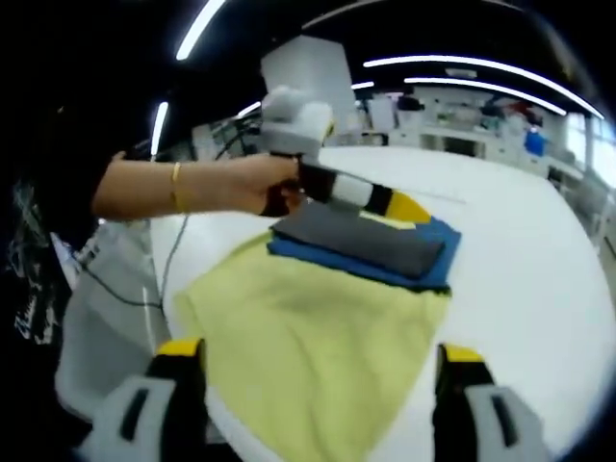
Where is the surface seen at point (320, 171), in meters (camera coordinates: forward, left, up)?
(0.182, -0.004, 0.071)

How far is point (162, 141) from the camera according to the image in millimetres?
3407

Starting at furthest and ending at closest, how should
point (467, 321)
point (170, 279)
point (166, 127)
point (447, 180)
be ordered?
point (166, 127) → point (447, 180) → point (170, 279) → point (467, 321)

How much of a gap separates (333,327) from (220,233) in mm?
401

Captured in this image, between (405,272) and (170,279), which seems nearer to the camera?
(405,272)

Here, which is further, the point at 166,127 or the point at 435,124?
the point at 166,127

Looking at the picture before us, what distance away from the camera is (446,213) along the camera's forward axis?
34.6 cm

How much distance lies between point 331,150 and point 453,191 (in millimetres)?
826

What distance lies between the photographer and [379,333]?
7.46 inches

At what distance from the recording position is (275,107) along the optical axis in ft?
0.525

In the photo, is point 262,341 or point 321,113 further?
point 262,341

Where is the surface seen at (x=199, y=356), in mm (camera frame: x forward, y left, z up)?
(82, 61, -58)

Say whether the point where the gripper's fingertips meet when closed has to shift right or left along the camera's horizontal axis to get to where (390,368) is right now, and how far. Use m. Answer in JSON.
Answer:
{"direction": "right", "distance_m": 0.058}

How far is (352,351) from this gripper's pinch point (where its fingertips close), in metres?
0.077

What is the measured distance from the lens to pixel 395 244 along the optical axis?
0.291 m

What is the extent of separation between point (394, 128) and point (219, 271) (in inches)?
97.59

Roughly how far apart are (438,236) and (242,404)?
36.1 cm

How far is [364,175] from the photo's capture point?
60.1 cm

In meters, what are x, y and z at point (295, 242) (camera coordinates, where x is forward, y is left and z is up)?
(0.359, 0.038, 0.009)

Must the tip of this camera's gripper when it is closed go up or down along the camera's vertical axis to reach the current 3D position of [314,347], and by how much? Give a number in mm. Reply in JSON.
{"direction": "down", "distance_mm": 50}

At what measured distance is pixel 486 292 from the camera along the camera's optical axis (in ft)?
0.595

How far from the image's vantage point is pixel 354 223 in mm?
361

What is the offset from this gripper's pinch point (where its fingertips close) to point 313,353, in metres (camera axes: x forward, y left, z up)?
(0.060, 0.015, -0.054)

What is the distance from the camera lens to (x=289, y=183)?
0.637 ft

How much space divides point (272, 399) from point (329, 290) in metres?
0.152

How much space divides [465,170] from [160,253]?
105.4cm

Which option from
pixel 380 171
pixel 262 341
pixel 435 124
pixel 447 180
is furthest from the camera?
pixel 435 124
